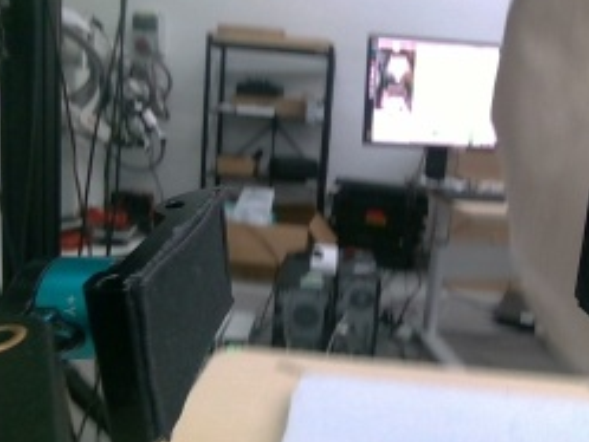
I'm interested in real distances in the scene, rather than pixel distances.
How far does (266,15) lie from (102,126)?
1227 mm

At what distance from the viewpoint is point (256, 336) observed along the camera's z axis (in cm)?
180.6

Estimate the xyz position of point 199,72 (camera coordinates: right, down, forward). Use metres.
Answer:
(-0.595, -0.958, 3.335)

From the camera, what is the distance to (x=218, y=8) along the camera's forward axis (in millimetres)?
3230

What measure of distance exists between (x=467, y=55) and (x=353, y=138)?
1554 millimetres

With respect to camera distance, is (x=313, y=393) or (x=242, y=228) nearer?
(x=313, y=393)

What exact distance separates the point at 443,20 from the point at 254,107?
1279 mm

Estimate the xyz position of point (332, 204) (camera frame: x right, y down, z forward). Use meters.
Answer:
(0.228, -0.099, 2.991)

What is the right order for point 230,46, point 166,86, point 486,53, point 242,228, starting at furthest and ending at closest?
point 166,86 → point 230,46 → point 242,228 → point 486,53

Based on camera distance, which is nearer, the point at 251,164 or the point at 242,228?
the point at 242,228

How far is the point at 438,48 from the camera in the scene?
66.66 inches

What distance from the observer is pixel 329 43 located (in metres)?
2.924

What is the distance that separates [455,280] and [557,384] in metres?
2.235

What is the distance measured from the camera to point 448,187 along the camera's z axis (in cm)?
169.2

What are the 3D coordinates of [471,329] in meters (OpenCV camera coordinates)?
(0.803, 0.491, 2.264)

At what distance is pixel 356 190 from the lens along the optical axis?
9.562 ft

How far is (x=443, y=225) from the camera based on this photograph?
6.102 feet

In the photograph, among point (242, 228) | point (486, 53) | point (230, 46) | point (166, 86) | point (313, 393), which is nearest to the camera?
point (313, 393)

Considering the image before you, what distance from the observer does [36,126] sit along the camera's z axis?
1.047 m

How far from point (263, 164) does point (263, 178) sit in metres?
0.207

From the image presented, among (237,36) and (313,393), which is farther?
(237,36)

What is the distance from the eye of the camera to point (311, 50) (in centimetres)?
294.3

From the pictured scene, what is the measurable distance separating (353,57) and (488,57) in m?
1.551
